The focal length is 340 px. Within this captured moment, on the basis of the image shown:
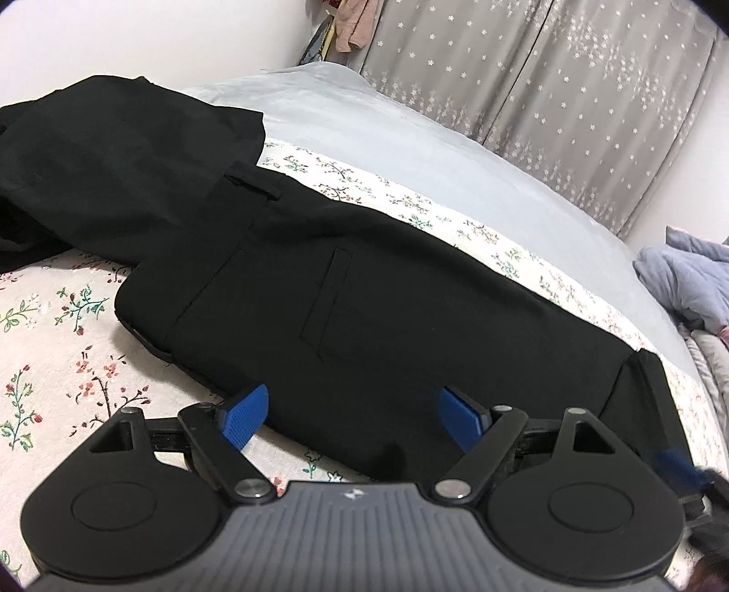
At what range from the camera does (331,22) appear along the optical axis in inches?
57.76

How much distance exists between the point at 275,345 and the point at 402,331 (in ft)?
0.293

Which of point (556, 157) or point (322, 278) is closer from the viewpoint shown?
point (322, 278)

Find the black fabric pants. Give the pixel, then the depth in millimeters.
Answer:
[365,301], 238 millimeters

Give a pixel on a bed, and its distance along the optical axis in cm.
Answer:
[410, 137], 69.7 cm

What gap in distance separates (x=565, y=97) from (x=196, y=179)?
2148mm

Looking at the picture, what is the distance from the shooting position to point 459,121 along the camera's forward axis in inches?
68.15

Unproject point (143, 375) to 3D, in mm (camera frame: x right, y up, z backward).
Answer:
(-118, -34, -162)

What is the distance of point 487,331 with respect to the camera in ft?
0.873

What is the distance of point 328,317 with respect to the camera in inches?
8.57

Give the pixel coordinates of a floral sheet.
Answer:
[54, 346]

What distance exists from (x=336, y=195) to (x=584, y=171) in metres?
2.107

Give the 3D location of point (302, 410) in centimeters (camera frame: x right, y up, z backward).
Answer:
(-2.6, -4.8, -16.5)

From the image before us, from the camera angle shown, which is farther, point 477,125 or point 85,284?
point 477,125

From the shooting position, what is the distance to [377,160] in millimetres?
508

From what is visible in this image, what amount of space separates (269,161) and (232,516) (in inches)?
15.48

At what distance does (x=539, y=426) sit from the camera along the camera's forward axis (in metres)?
0.089

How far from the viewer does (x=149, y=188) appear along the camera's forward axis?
0.753 ft

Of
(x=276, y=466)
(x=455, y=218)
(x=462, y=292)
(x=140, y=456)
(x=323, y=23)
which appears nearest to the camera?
(x=140, y=456)

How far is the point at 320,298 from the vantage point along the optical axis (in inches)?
8.81
